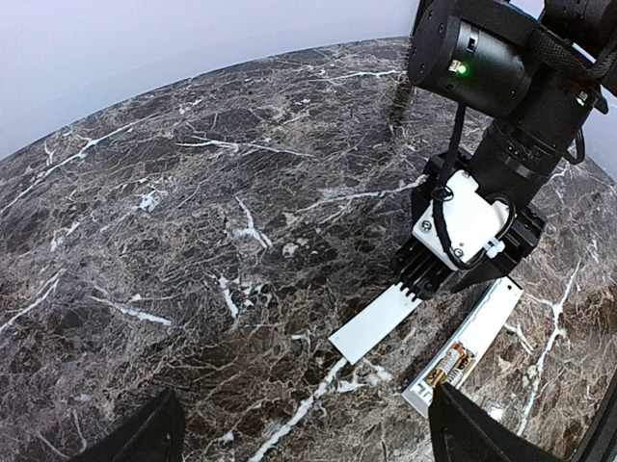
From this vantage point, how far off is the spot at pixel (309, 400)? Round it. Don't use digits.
twenty-two centimetres

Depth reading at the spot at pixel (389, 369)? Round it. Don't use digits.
twenty-four centimetres

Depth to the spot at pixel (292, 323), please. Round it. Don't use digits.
twenty-six centimetres

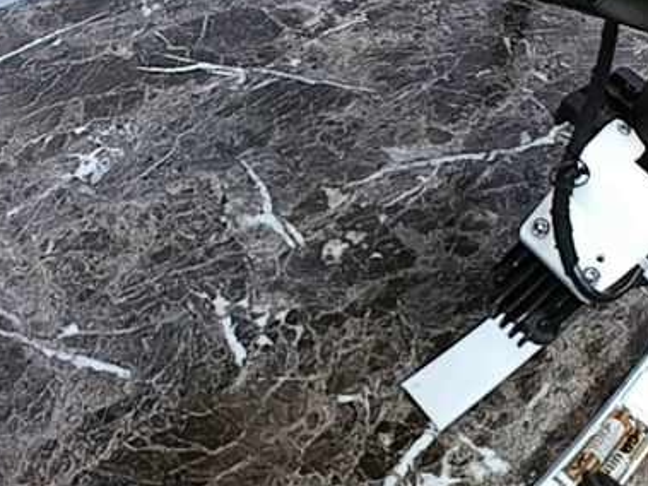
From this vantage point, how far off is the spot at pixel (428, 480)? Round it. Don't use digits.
twenty-four centimetres

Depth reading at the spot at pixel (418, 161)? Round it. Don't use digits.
thirty-five centimetres

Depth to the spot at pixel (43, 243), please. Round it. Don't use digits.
thirty-one centimetres

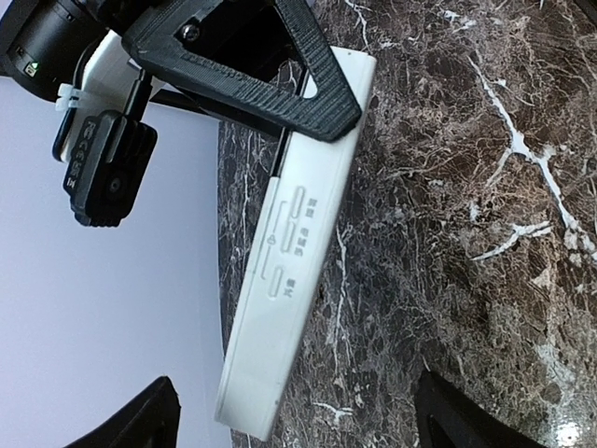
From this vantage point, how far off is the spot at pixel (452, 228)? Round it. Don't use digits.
twenty-five centimetres

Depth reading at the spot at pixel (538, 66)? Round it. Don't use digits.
eighteen centimetres

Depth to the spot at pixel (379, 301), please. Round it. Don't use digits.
thirty-one centimetres

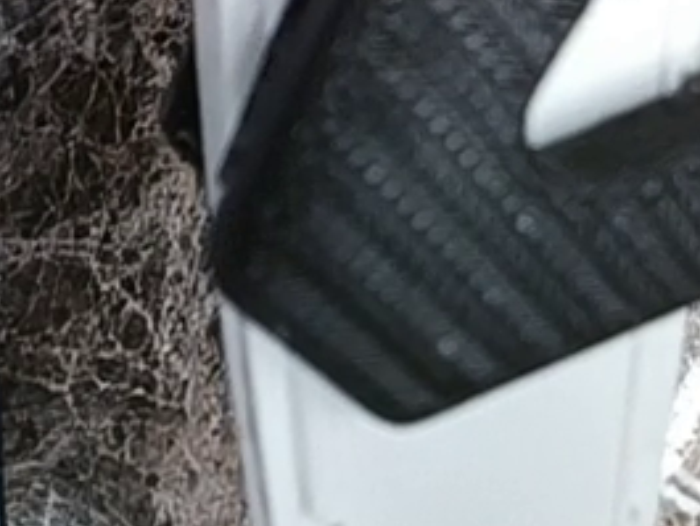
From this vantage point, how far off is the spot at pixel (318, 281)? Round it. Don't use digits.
four centimetres

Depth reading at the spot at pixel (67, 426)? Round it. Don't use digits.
twenty centimetres

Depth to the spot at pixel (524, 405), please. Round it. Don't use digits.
five centimetres

